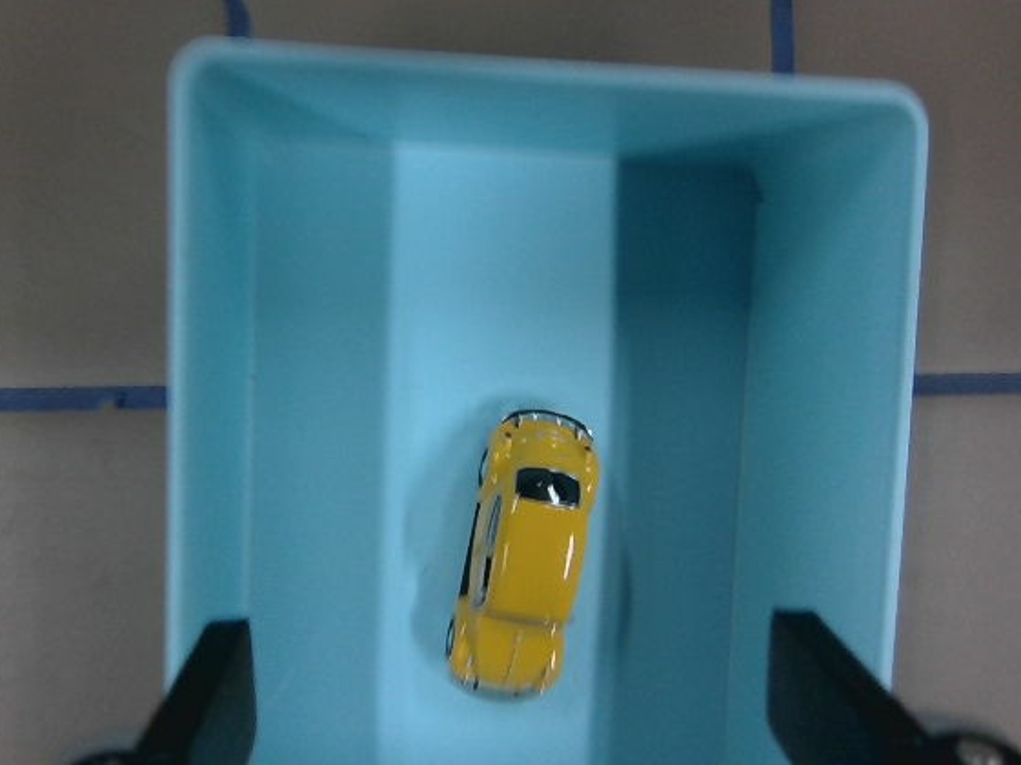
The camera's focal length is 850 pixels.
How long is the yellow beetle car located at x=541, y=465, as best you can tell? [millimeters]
115 millimeters
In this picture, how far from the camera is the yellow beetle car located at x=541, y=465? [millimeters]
338 millimeters
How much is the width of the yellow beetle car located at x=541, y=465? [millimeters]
46 millimeters
